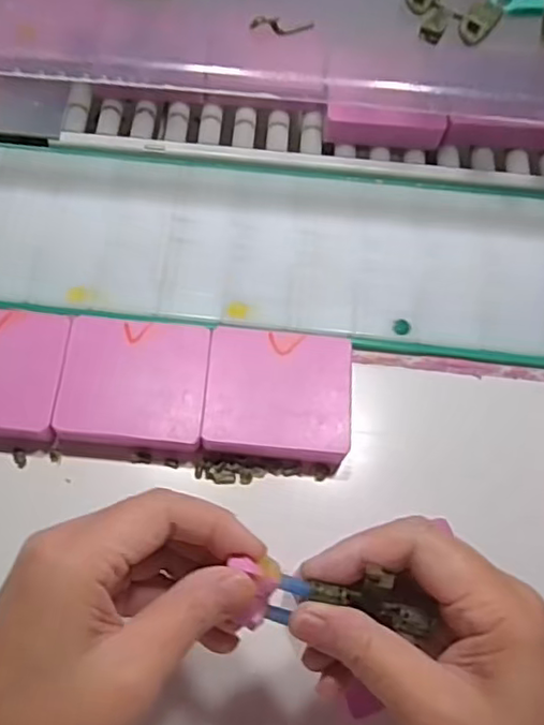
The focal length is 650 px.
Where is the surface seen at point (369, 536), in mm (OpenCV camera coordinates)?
(36, 65, 244)

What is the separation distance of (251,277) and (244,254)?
16 millimetres

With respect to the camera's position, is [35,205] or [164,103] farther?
[164,103]

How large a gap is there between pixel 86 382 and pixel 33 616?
16.1cm

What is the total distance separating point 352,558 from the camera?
242mm

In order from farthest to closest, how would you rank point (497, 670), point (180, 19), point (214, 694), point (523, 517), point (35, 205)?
point (180, 19) > point (35, 205) > point (523, 517) > point (214, 694) > point (497, 670)

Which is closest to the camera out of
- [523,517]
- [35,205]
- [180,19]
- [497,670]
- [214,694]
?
[497,670]

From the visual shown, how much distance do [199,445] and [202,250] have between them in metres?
0.124

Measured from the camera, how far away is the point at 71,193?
1.327 ft

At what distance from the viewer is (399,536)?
0.241m

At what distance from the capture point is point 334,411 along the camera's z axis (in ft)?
1.141

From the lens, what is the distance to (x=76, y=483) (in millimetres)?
336

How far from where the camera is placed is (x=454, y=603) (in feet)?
0.747

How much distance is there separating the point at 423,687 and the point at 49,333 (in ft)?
0.815

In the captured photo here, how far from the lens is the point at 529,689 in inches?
8.36

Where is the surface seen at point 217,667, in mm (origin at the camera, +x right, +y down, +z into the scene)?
(-26, 144, 305)

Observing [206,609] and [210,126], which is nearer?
[206,609]

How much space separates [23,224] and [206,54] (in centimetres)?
17.6

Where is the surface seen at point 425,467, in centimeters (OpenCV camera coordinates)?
(8.2, 5.7, 36.2)

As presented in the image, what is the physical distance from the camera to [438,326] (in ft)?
1.282

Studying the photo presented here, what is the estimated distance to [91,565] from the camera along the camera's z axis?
0.206 meters

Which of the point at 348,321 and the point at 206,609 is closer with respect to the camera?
the point at 206,609

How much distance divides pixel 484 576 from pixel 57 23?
1.424ft
